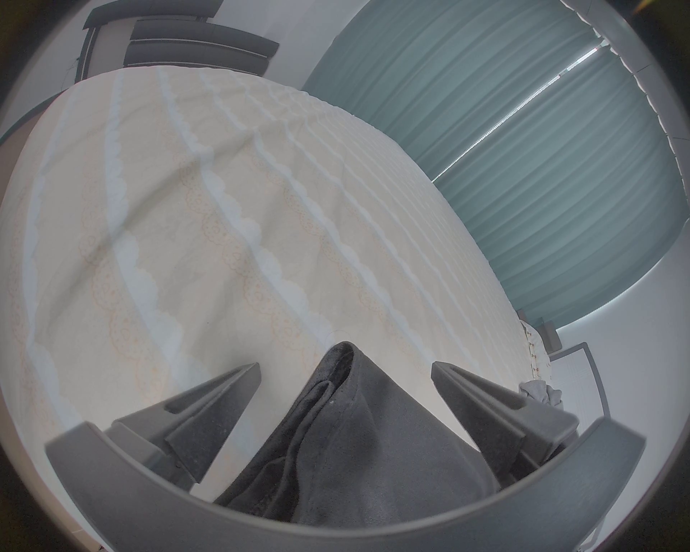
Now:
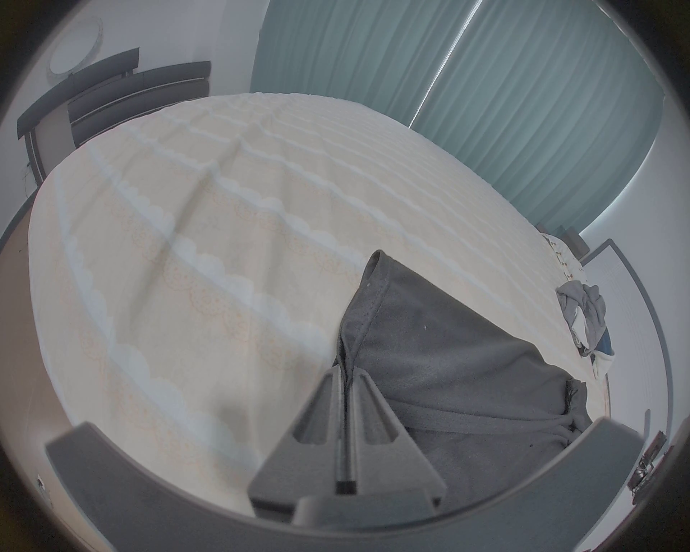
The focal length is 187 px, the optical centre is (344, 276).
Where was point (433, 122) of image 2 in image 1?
[457, 184]
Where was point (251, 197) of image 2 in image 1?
[229, 210]
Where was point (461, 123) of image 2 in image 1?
[481, 194]
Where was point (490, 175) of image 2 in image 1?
[491, 251]
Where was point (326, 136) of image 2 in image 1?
[349, 163]
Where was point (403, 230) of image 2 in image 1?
[389, 304]
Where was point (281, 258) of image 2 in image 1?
[230, 309]
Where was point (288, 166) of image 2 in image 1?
[291, 185]
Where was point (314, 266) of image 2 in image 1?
[266, 332]
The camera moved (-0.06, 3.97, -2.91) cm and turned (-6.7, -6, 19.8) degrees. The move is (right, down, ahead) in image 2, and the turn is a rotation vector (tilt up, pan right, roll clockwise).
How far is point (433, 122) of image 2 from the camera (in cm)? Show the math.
Match in image 1: (457, 184)
Lens distortion: too large to triangulate
Depth by eye ~ 97.6 cm
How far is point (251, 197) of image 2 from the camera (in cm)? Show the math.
Match in image 1: (229, 210)
Lens distortion: too large to triangulate
Depth by eye ~ 15.6 cm
